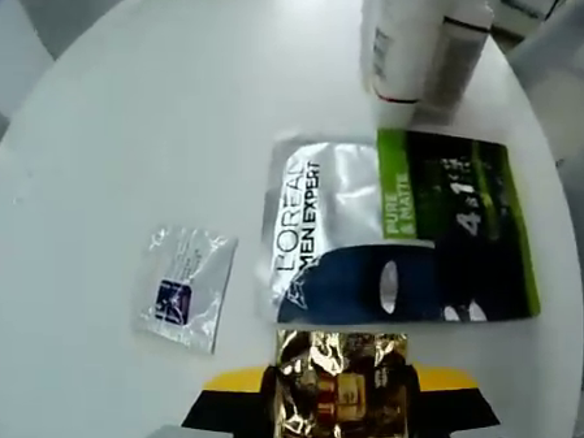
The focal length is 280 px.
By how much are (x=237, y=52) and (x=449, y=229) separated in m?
0.246

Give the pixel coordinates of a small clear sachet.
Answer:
(186, 286)

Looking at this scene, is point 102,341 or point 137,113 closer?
point 102,341

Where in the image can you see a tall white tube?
(407,8)

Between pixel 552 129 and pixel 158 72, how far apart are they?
15.75 inches

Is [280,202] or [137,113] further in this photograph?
[137,113]

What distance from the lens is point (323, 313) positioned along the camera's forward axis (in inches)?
4.92

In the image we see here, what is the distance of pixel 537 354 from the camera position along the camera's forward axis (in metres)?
0.094

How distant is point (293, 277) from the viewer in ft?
0.444

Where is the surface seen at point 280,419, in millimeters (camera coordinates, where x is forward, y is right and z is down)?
(107, -9, 95)

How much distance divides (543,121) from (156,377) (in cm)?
35.1

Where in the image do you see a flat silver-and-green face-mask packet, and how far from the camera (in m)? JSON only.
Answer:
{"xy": [403, 226], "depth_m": 0.134}

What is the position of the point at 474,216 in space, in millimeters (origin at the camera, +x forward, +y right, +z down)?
(131, 102, -4)

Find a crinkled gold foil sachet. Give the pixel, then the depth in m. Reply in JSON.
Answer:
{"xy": [341, 391], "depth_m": 0.108}

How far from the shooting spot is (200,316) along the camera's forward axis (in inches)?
5.34

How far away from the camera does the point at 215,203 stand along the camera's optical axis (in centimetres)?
16.3

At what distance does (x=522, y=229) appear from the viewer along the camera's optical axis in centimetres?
12.4

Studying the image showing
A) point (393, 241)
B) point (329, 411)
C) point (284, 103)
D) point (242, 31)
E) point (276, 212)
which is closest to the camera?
point (329, 411)

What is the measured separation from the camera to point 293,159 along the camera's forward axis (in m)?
0.166

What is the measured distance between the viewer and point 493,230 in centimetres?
12.7

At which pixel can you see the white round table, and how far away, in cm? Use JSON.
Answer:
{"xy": [150, 112], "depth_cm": 22.0}

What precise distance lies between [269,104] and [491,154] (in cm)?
16.0
